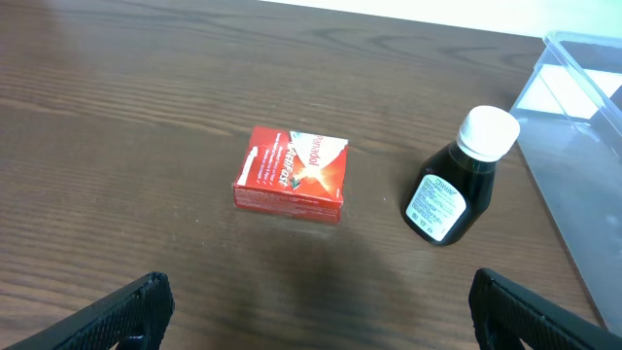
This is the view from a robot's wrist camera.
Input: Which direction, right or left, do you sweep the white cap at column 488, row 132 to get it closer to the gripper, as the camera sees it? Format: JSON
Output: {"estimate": "left"}
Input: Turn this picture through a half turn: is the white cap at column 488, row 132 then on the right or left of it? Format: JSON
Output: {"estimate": "left"}
